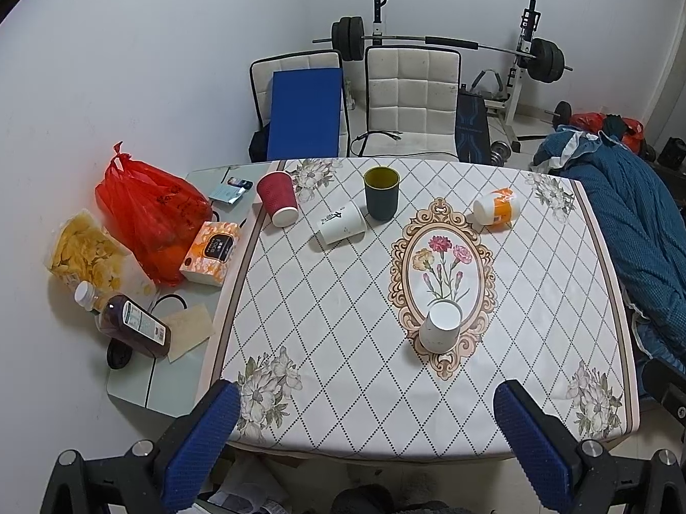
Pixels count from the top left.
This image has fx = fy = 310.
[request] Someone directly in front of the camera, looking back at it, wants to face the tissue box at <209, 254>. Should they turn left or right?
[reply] Right.
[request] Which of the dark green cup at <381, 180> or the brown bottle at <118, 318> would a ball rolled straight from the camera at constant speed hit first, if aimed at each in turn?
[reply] The brown bottle.
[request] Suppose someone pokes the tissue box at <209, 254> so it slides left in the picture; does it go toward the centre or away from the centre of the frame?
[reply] Away from the centre.
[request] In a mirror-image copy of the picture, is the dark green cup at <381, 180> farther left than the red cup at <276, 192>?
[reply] Yes.
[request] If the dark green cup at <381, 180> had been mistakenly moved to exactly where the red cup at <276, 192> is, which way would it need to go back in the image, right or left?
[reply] Right.
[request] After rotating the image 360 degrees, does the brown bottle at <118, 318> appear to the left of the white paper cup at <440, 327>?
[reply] Yes.
